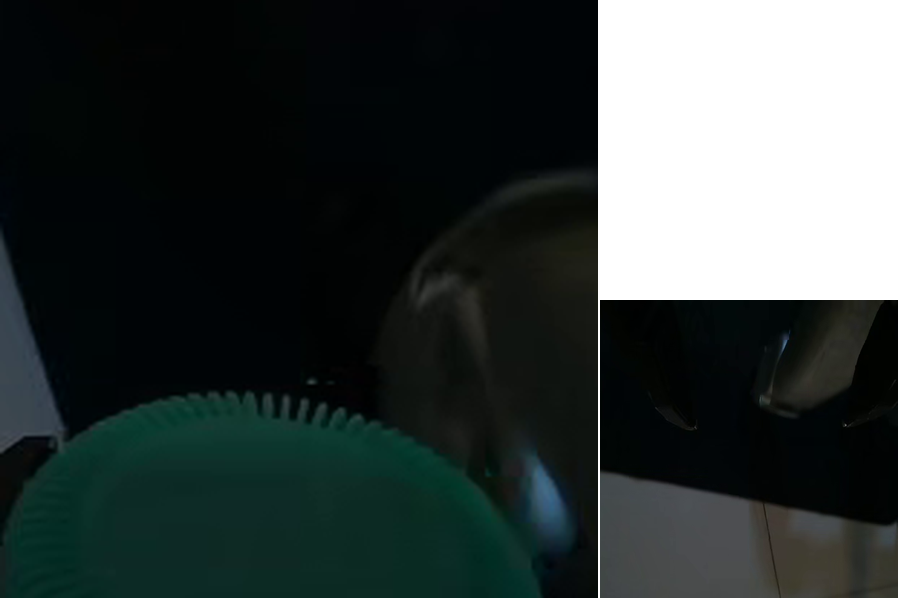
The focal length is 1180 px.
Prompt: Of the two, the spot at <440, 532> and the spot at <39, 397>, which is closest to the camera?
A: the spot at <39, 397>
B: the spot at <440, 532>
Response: B

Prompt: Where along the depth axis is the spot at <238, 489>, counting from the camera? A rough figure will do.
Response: 3 inches

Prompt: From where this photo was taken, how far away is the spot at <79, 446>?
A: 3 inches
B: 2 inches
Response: A

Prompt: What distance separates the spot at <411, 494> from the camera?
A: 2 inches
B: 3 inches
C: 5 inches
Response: B

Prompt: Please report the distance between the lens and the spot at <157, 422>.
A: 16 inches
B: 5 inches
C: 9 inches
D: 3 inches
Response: D

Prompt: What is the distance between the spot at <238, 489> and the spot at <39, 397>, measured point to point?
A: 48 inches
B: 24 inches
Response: B

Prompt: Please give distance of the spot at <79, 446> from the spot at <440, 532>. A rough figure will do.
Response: 1 inch

